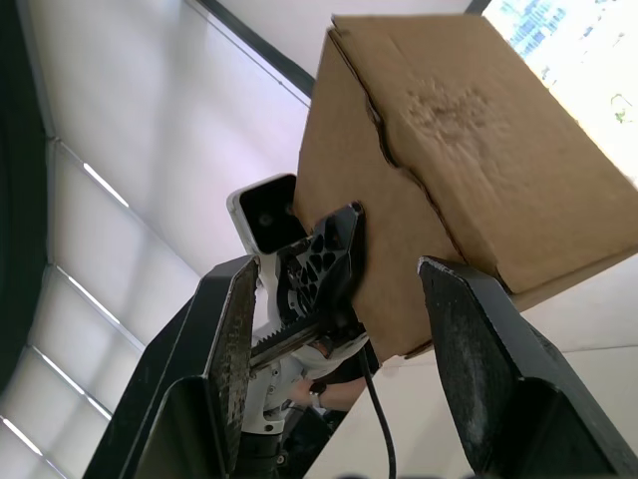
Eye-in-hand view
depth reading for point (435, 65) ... 0.12 m
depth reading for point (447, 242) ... 0.10 m
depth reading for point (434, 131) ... 0.11 m
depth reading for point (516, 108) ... 0.12 m
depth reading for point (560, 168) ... 0.11 m
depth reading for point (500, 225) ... 0.10 m
